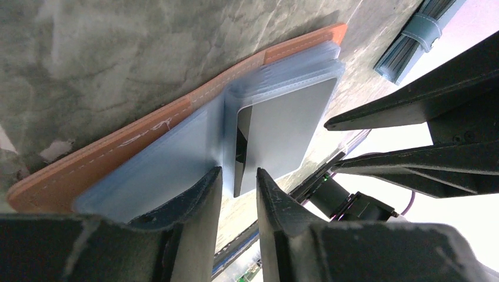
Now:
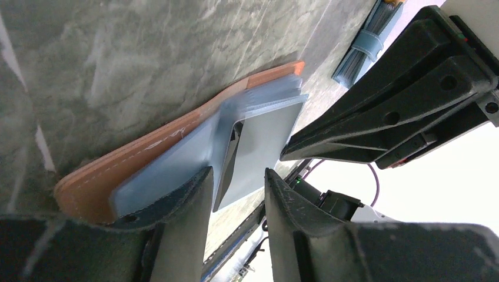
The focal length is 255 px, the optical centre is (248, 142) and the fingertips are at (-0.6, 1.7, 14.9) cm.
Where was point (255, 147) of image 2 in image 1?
[271, 139]
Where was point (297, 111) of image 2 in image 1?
[328, 91]
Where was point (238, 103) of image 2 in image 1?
[248, 84]
